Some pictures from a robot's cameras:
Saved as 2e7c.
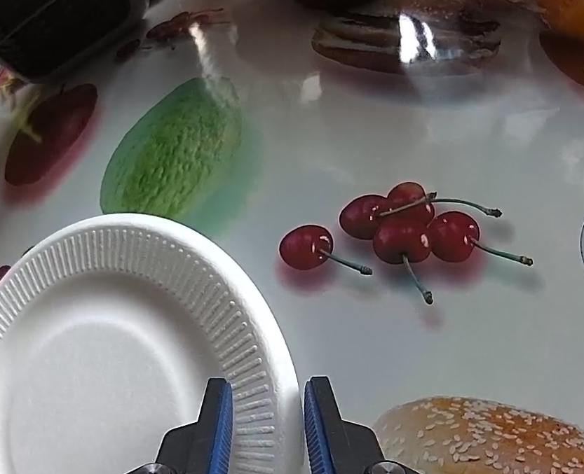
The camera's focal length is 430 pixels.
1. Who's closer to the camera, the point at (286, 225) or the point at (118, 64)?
point at (286, 225)
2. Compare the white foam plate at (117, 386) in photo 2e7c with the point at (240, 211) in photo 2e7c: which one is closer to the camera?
white foam plate at (117, 386) in photo 2e7c
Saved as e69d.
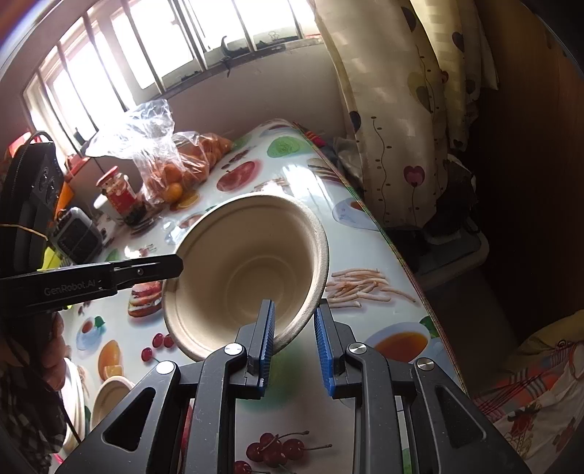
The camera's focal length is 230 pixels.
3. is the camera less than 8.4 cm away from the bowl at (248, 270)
Nope
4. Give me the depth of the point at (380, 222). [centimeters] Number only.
44.6
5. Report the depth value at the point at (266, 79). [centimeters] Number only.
48.2
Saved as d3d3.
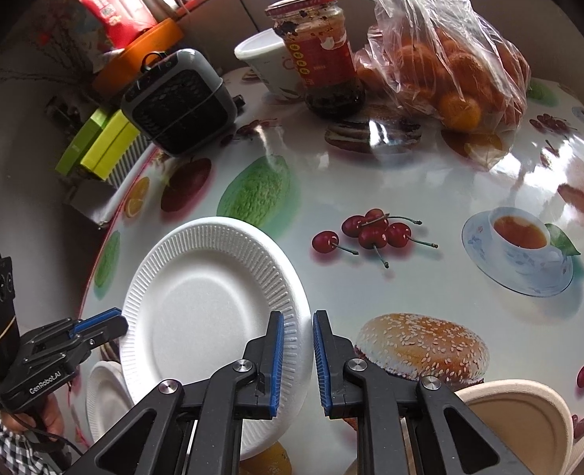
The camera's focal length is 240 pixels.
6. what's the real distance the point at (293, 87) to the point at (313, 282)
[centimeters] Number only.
23.4
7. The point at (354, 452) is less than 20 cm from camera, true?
Yep
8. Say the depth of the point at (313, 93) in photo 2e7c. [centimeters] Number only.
18.7
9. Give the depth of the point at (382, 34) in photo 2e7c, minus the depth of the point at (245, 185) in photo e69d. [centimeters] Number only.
-16.5
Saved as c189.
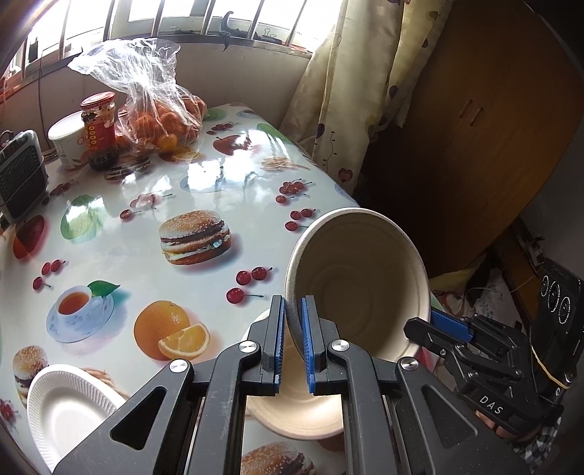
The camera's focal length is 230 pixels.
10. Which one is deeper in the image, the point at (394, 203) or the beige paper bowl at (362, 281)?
point at (394, 203)
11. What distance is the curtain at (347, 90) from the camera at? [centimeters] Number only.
46.5
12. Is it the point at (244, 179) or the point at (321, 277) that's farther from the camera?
point at (244, 179)
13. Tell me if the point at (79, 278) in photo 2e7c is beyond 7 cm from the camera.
Yep
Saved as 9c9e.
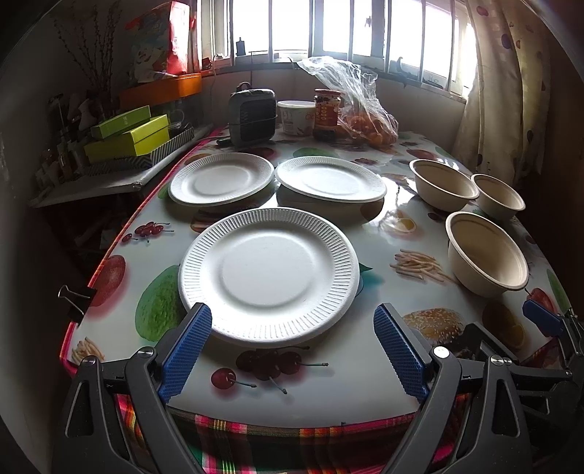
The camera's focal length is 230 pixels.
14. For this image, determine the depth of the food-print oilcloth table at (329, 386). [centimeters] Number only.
13.9
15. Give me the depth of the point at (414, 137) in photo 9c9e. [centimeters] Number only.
60.9
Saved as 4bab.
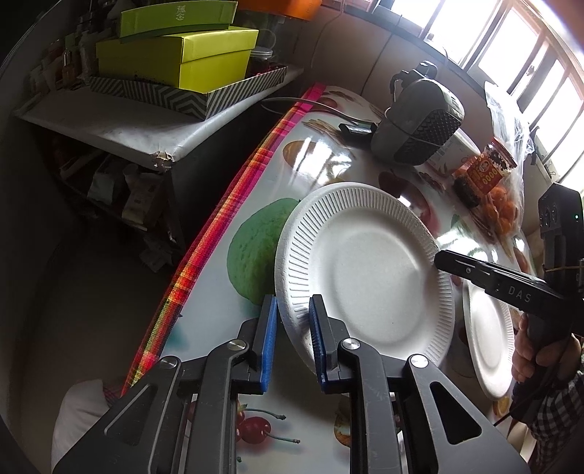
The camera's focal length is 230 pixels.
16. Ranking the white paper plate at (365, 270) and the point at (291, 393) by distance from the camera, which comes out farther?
white paper plate at (365, 270)
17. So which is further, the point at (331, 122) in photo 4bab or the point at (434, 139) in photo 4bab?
point at (331, 122) in photo 4bab
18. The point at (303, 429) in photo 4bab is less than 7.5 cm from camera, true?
Nope
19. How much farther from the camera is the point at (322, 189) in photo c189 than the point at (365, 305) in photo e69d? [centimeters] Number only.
23.1
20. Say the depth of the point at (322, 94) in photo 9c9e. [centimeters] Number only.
44.1
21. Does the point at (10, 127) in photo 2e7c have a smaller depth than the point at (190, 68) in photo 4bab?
Nope
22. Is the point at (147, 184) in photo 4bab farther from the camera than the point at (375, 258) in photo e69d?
Yep
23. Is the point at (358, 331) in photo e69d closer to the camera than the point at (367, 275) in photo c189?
Yep
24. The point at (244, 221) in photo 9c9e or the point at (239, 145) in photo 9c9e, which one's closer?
point at (244, 221) in photo 9c9e
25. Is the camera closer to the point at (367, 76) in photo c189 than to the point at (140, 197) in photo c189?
Nope
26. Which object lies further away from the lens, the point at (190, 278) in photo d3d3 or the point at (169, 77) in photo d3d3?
point at (169, 77) in photo d3d3
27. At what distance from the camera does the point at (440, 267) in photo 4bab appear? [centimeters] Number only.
17.5
